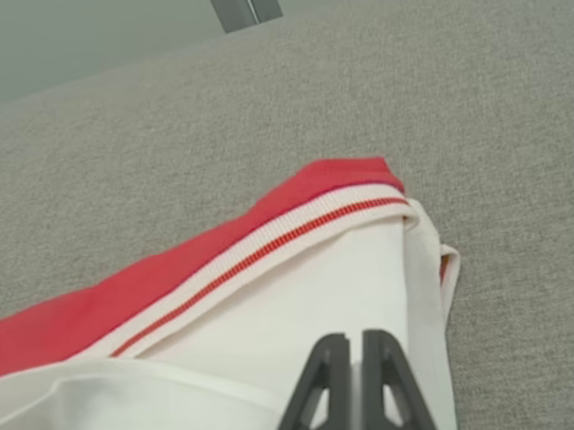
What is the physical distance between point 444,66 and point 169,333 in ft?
0.58

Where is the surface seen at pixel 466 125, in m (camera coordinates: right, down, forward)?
(0.070, -0.034, 0.236)

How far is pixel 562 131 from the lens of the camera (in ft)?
0.71

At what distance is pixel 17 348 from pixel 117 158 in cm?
12.9

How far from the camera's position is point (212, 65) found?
1.198 ft

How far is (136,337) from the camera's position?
0.581 ft

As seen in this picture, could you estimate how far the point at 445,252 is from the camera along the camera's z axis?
18.6 centimetres

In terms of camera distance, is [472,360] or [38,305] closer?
[472,360]

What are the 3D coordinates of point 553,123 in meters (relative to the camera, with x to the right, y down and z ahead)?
(0.098, -0.034, 0.221)

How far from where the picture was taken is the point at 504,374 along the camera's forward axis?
15.5 cm

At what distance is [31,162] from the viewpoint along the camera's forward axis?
0.34 m

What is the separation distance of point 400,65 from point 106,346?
185 mm

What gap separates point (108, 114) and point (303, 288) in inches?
9.48

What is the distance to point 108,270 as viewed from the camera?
0.25m

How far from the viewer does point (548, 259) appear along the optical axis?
6.97 inches

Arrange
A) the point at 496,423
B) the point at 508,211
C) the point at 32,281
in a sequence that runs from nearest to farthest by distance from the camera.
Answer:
the point at 496,423, the point at 508,211, the point at 32,281

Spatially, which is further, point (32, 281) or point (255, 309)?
point (32, 281)

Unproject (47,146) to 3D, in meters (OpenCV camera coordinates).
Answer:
(-0.132, -0.037, 0.356)

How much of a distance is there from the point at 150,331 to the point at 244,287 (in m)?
0.03

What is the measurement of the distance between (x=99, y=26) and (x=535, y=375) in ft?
2.21

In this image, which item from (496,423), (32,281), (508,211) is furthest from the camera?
(32,281)

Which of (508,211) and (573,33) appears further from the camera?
(573,33)

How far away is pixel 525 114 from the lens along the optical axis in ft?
0.76
